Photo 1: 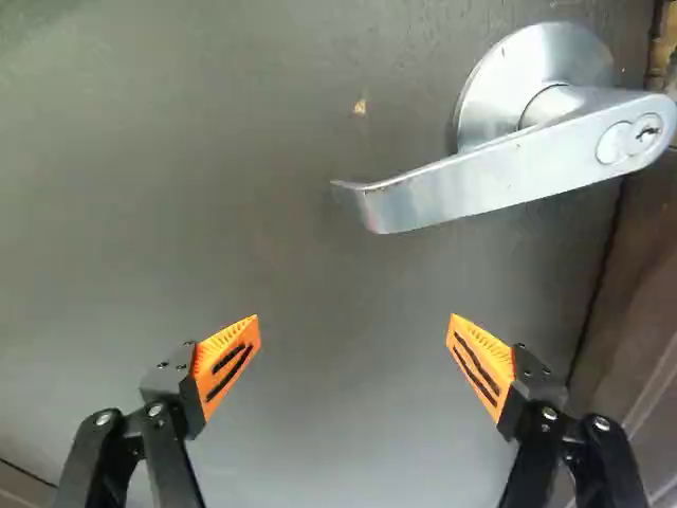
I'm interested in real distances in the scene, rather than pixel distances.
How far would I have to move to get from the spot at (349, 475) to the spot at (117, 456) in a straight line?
0.330 m
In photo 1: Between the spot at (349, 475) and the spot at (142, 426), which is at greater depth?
the spot at (349, 475)
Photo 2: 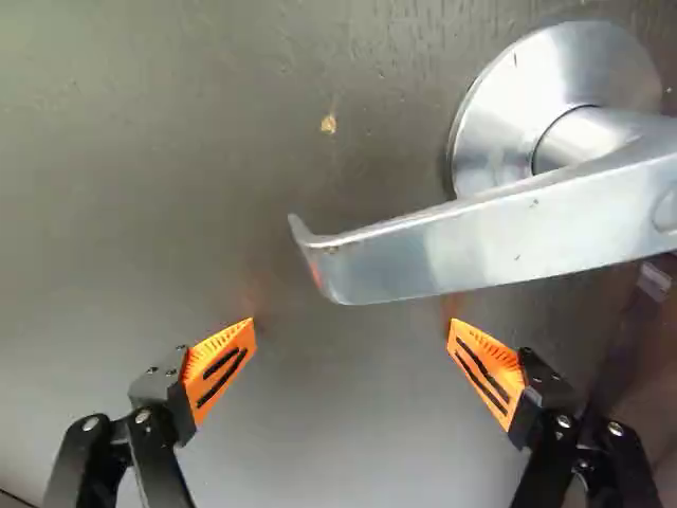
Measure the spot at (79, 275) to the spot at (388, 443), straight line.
0.361 m
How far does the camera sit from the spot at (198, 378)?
0.119 m
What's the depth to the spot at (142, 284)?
0.225 m
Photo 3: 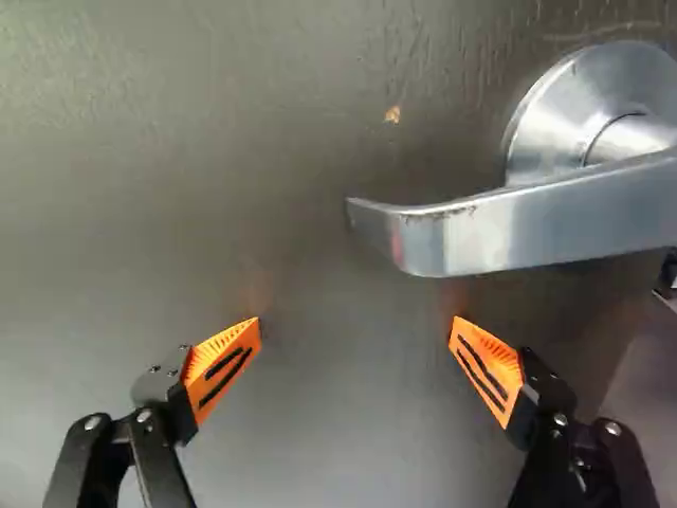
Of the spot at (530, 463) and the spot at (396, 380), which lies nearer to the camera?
the spot at (530, 463)
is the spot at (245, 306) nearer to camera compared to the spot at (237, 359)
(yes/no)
no
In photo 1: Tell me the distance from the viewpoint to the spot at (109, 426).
0.096 m
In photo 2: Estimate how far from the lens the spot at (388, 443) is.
0.299 m
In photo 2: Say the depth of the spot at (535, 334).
0.264 m
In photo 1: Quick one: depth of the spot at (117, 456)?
0.098 m
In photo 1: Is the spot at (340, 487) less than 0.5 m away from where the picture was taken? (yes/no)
yes
